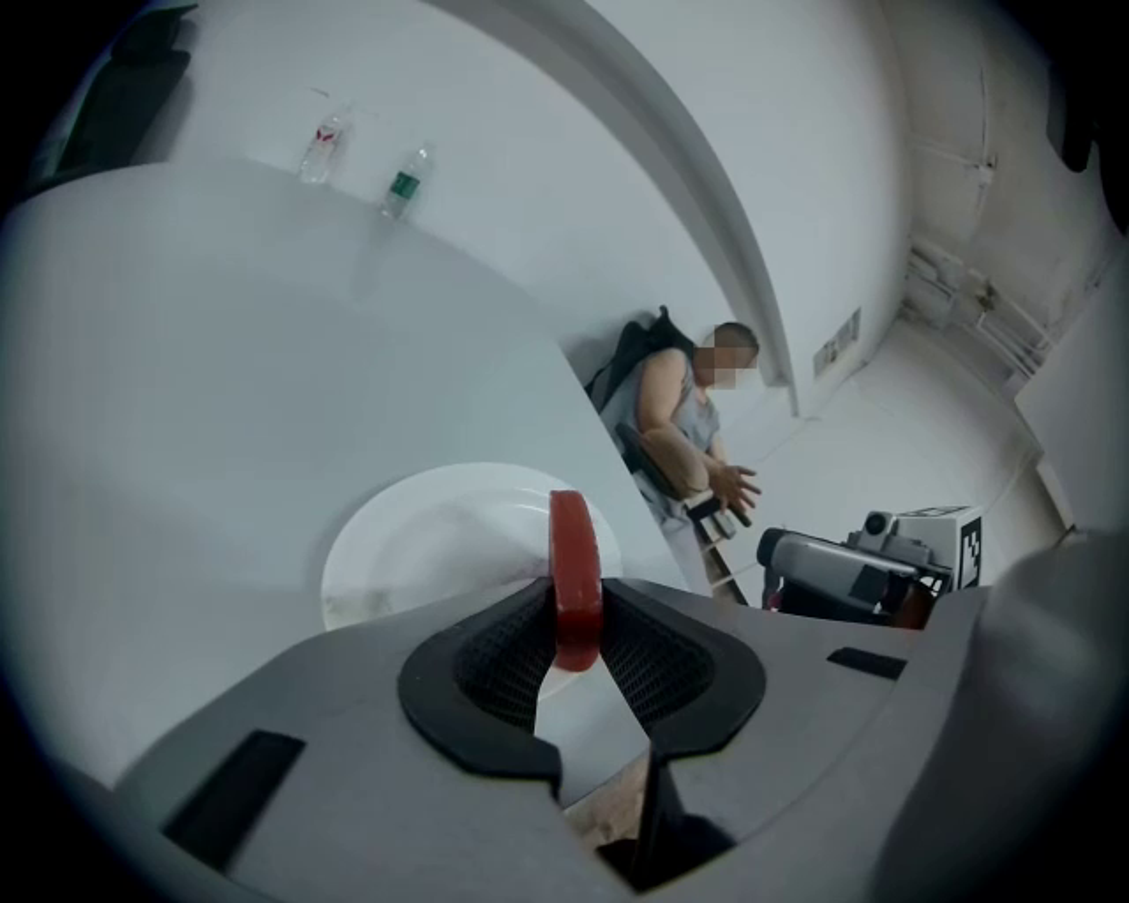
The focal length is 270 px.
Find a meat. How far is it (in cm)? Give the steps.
Position in the image: (574, 572)
Edge pixels: (553, 581), (601, 579)
Size in the image = √((601 - 553)² + (581 - 579)²) = 48 px
Actual size ≈ 1.7 cm
Distance = focal length × actual size / size in the image = 270 × 1.7 / 48 = 9.6 cm
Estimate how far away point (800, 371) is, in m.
1.39
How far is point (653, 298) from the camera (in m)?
0.95
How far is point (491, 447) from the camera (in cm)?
19.3
